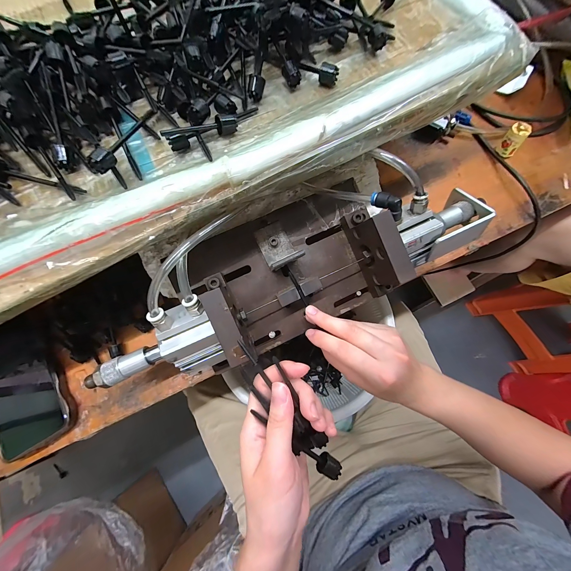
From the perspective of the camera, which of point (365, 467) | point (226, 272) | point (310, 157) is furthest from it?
point (365, 467)

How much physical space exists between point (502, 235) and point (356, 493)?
1.357 feet

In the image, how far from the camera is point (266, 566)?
0.548ft

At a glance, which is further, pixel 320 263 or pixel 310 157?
pixel 320 263

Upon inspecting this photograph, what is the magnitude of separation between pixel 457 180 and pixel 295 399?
0.39m

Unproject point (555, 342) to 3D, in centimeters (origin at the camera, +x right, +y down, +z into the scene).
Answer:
(118.2, 25.0, 106.1)

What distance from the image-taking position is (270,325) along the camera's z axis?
28.8 cm

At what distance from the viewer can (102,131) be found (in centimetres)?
22.1

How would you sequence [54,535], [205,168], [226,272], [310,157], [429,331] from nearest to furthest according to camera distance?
[205,168] < [310,157] < [226,272] < [54,535] < [429,331]

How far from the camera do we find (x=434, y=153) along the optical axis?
1.242ft

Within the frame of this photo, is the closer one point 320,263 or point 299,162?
point 299,162

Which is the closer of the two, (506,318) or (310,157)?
(310,157)

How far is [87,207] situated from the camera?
0.608 feet

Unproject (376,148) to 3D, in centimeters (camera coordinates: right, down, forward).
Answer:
(8.8, -13.3, 23.6)

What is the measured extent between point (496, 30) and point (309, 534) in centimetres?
60.4

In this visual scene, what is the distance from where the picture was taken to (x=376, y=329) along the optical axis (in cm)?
24.0

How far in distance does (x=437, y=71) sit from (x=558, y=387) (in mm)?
1135

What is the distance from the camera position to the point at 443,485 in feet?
0.99

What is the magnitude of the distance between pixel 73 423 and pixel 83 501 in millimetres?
619

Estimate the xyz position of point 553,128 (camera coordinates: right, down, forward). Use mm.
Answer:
(446, -260, 403)

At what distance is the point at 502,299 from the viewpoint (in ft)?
2.97

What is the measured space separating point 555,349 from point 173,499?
1666 millimetres

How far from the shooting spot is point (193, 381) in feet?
0.98
